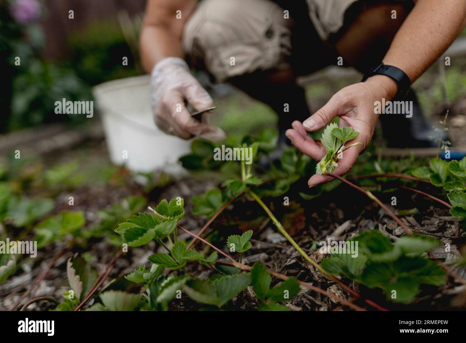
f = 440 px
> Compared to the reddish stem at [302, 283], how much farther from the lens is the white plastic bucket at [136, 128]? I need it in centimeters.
Around 70.9 centimetres deeper.
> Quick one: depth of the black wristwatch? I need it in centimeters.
Close to 65.6 centimetres.
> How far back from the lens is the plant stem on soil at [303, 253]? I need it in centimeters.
Maybe 59.0 centimetres.
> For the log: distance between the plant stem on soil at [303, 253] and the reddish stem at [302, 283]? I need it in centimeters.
Approximately 5.7 centimetres.
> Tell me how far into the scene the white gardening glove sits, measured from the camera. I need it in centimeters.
81.0 centimetres, roughly.
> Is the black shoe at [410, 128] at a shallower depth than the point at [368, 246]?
Nope
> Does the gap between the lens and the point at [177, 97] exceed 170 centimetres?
Nope
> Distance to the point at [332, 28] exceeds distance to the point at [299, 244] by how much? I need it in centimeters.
13.8 centimetres farther.
